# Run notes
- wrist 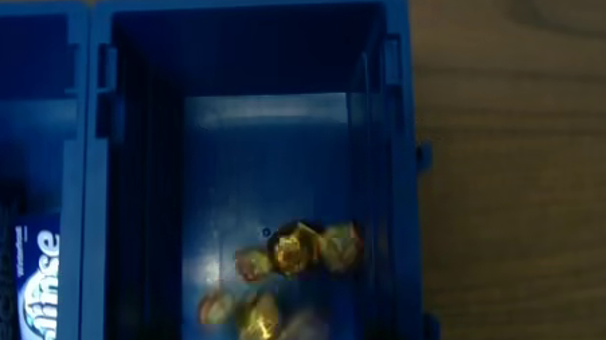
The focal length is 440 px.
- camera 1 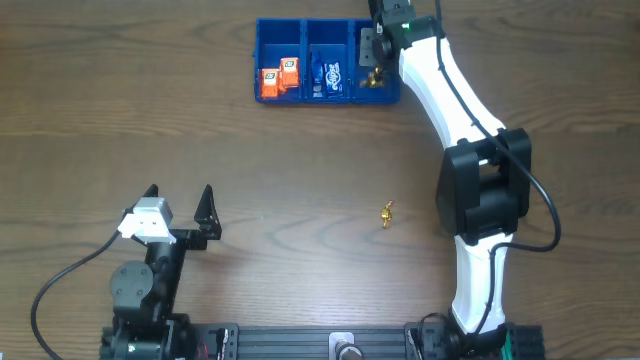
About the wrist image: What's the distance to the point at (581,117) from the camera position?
Around 22.1 centimetres.
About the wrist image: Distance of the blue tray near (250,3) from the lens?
Around 13.7 centimetres.
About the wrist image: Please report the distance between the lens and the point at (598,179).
Around 21.7 centimetres.
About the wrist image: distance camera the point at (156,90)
Around 17.5 centimetres.
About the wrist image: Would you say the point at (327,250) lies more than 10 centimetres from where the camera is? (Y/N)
Y.
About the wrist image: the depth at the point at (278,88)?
Around 20.3 centimetres.
